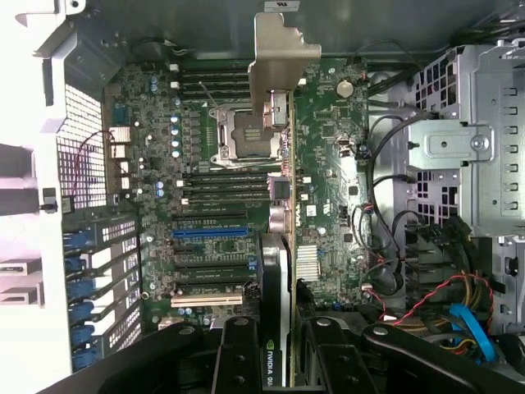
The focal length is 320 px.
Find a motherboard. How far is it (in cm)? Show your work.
Pixel: (219, 180)
Opposite edges: (127, 198), (364, 178)
Size in the image = sqrt((364 - 127)^2 + (198 - 178)^2) = 238 px
Actual size ≈ 28.7 cm
Distance from the camera = focal length * actual size / size in the image = 320 * 28.7 / 238 = 38.6 cm
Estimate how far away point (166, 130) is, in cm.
38.6
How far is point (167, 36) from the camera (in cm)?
32.9
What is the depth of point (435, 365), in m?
0.08
